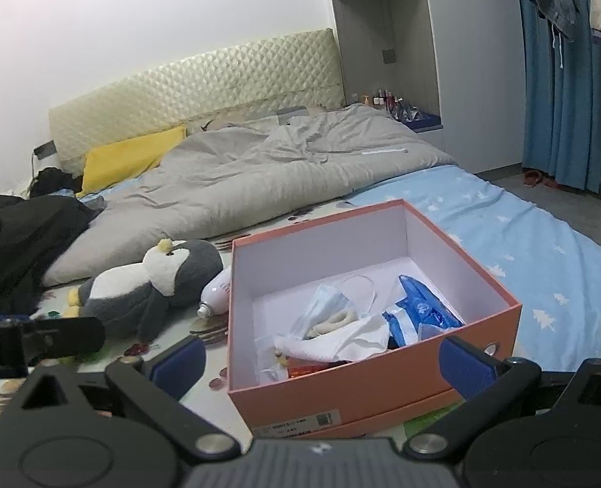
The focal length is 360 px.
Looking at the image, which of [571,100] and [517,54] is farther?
[517,54]

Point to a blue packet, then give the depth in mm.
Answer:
[420,309], 389 mm

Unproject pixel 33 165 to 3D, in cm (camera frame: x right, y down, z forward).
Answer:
(-175.0, -51.3, 187.2)

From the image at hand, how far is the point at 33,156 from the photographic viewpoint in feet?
6.143

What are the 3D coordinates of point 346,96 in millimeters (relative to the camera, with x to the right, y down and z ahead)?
(280, -939, 2171)

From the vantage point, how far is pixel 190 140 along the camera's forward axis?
1346mm

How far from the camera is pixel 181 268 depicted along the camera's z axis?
0.622 meters

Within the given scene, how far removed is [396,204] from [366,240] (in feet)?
0.275

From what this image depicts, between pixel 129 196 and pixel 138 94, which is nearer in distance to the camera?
pixel 129 196

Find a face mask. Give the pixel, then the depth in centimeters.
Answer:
[322, 309], 52.7 centimeters

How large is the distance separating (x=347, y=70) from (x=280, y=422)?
219.7 centimetres

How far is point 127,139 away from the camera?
75.95 inches

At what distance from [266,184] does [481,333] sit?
695 millimetres

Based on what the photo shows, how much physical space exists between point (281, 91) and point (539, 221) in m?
1.731

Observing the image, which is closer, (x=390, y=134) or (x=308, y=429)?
(x=308, y=429)

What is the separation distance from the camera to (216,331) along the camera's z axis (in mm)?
596

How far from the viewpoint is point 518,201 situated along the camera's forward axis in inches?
31.04

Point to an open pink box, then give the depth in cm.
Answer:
[366, 390], 33.0 cm

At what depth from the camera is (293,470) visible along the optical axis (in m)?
0.048

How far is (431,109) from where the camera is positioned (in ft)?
6.495
